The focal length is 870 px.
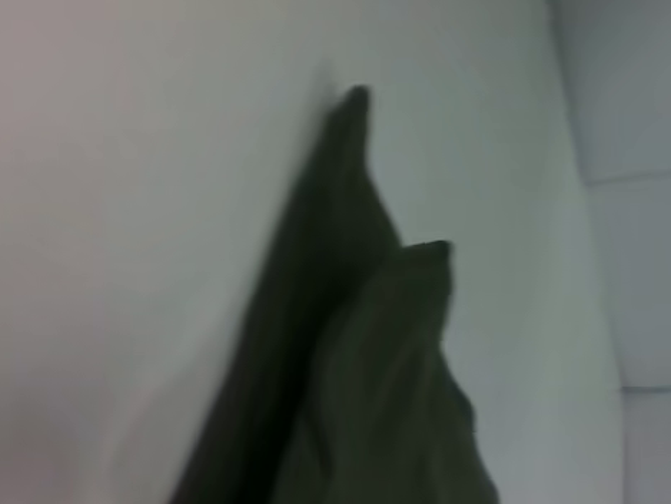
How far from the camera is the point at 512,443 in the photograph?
573mm

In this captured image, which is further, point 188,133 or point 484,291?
point 484,291

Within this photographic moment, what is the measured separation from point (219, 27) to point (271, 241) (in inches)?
2.65

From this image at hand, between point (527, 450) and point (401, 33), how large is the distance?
0.32 meters

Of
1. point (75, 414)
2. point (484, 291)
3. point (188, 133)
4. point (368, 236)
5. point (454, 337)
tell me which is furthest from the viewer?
point (484, 291)

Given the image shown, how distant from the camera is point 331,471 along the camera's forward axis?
0.27m

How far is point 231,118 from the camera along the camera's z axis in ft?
0.88

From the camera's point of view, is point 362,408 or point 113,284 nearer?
point 113,284

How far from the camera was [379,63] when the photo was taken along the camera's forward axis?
408mm

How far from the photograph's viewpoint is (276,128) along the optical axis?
0.30 metres

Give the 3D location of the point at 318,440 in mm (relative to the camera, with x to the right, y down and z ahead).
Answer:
(-5, 58, 269)

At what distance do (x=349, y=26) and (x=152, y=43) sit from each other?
0.521ft

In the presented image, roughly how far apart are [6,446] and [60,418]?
1.6cm

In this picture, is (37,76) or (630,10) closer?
(37,76)

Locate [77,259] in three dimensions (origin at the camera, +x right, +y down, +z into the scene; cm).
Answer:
(-5.6, 0.2, 19.4)

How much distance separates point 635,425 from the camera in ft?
3.99

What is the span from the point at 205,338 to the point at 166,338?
1.8cm

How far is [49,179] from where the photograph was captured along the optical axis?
0.19m

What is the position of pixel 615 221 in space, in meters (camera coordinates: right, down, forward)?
(0.350, -0.039, 1.081)

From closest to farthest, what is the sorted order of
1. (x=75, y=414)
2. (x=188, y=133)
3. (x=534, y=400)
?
(x=75, y=414), (x=188, y=133), (x=534, y=400)

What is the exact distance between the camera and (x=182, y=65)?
9.69 inches

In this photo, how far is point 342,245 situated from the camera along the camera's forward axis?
330 millimetres

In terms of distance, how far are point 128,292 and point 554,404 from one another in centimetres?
59.1
